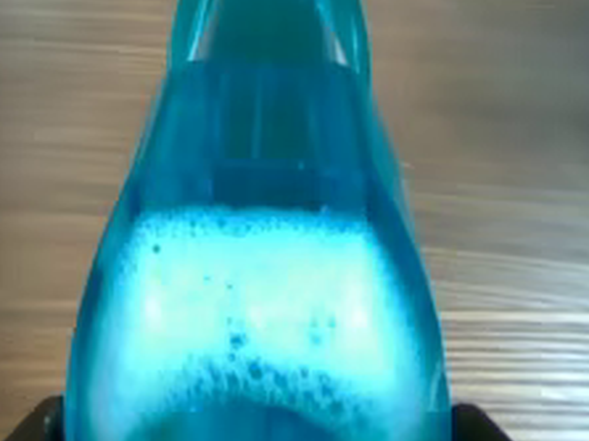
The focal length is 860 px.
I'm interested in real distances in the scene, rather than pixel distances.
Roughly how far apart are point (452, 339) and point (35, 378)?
0.521ft

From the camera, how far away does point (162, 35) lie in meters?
0.28

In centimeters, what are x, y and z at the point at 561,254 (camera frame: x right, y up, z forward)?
(9.7, -1.2, 31.7)

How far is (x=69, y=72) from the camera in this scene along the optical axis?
28.7 cm

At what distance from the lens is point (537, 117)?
0.972 feet

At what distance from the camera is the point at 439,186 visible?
0.30 m

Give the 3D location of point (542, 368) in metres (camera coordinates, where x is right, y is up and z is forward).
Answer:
(0.094, -0.055, 0.335)

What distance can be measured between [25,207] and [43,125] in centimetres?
3.2

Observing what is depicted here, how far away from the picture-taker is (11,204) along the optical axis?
30.5cm

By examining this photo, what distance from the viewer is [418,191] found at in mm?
306

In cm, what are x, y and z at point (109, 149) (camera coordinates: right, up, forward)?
(-6.5, 2.5, 29.8)

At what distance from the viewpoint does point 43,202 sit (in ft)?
1.00

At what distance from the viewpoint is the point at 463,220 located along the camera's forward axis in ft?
1.02

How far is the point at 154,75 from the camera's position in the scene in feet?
0.94
